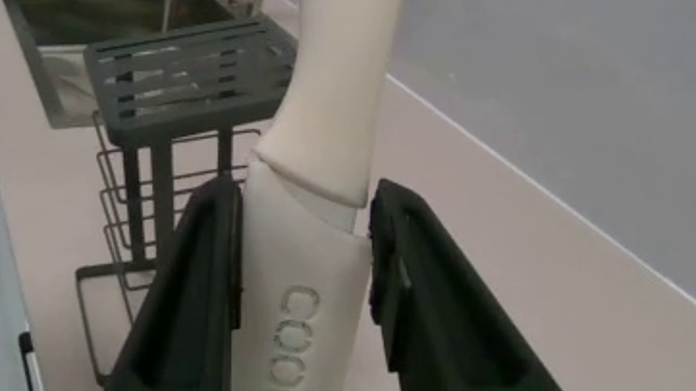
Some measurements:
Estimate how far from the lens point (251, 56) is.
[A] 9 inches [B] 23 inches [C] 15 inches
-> C
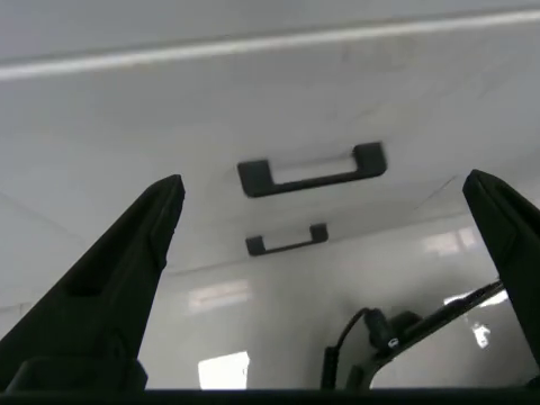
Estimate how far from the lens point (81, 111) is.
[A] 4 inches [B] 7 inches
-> B
